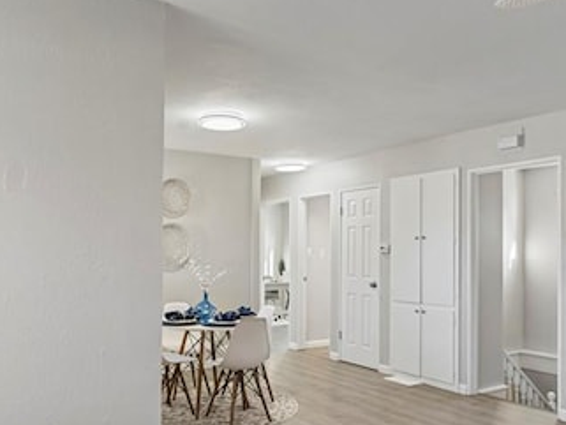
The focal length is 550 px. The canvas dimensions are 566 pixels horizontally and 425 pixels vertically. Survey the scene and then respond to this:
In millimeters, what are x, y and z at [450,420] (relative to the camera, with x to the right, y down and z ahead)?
(1335, 1680, 4394)

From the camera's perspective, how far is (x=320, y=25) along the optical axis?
9.60 feet

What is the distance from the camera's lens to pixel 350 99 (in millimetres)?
4360

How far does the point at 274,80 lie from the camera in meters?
3.83

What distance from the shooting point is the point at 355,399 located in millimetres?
5003

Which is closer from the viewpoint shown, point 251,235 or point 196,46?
point 196,46

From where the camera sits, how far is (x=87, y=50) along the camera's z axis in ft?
7.62

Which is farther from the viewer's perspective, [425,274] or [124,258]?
[425,274]

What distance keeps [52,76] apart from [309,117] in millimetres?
2926

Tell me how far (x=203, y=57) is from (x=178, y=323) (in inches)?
86.1

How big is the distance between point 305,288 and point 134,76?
19.3ft

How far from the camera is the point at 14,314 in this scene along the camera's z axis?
206 centimetres

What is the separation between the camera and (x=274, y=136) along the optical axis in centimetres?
563

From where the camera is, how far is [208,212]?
650 cm

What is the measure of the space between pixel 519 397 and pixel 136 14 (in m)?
5.32

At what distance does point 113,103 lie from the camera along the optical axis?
2377mm

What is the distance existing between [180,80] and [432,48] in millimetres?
1629

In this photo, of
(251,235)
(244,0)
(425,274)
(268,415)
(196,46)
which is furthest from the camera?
(251,235)

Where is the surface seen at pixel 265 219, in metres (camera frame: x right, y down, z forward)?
(-0.38, 0.16, 10.90)

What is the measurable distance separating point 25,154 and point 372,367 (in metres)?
5.13

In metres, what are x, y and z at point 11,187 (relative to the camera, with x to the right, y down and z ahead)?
(-1.07, -0.10, 2.10)

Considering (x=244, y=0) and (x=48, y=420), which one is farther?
(x=244, y=0)

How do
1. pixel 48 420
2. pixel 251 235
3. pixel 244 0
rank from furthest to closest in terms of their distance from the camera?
pixel 251 235, pixel 244 0, pixel 48 420
